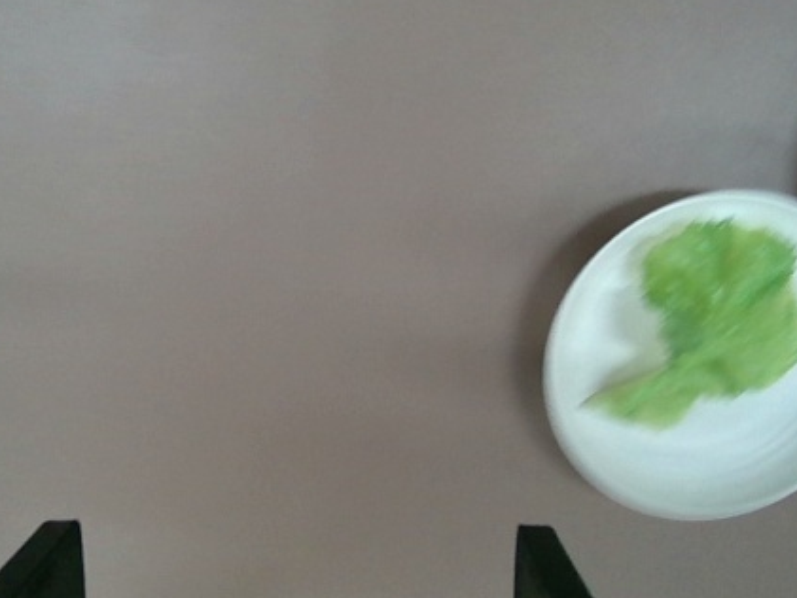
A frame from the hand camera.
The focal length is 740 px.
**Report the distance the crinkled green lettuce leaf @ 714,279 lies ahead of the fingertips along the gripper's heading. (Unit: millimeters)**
328

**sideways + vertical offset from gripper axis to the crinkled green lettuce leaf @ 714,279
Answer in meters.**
right by 0.256; up by 0.040

